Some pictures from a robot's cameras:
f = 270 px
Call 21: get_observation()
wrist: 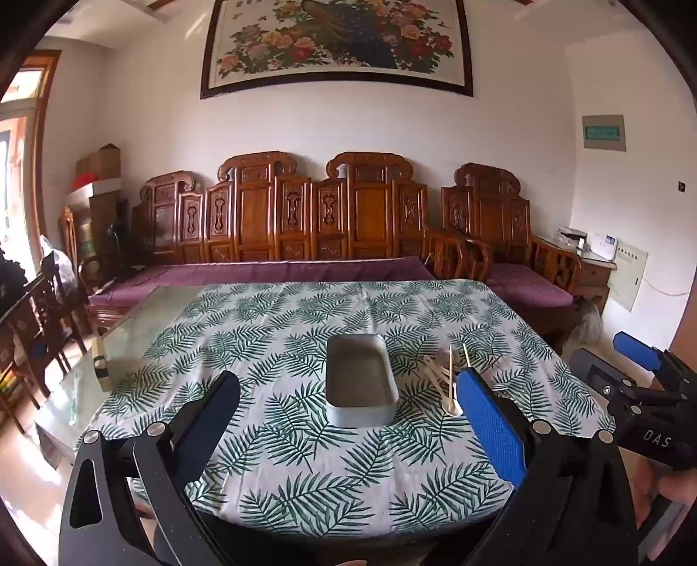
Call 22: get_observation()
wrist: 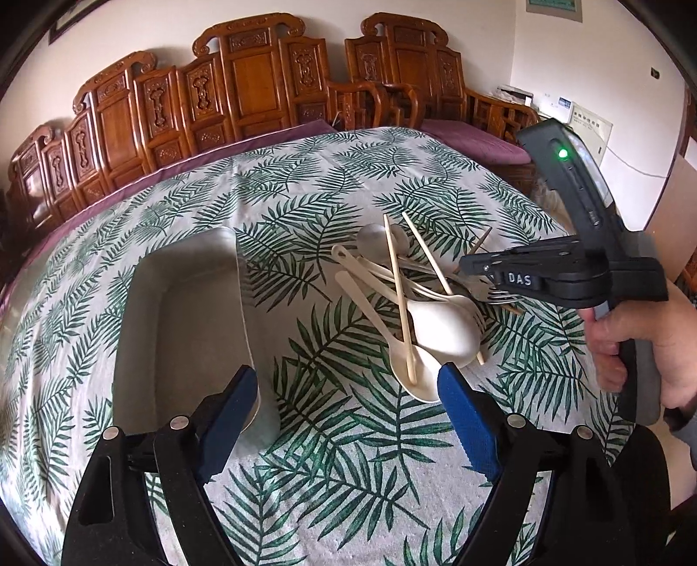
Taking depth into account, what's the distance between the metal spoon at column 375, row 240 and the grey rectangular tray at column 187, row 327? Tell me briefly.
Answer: I'd say 21.3cm.
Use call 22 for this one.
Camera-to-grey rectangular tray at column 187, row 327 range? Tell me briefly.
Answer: 23.4cm or so.
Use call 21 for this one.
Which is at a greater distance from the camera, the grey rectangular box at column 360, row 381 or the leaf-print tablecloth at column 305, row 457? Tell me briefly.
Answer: The grey rectangular box is the more distant one.
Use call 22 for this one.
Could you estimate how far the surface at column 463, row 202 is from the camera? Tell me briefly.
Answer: It's roughly 37.6cm from the lens.
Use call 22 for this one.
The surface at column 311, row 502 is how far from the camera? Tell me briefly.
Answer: The depth is 14.2cm.
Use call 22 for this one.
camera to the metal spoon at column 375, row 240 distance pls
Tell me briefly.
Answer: I'd estimate 27.5cm.
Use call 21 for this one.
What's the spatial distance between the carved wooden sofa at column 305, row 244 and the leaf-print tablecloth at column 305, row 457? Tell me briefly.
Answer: About 135.7cm, straight-line.
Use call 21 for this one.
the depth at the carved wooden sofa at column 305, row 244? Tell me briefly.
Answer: The depth is 158.1cm.
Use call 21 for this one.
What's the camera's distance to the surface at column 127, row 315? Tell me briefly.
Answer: Looks like 72.9cm.
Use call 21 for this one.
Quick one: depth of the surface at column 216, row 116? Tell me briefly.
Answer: I'd say 132.7cm.
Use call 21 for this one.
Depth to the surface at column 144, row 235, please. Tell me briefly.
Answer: Close to 153.0cm.
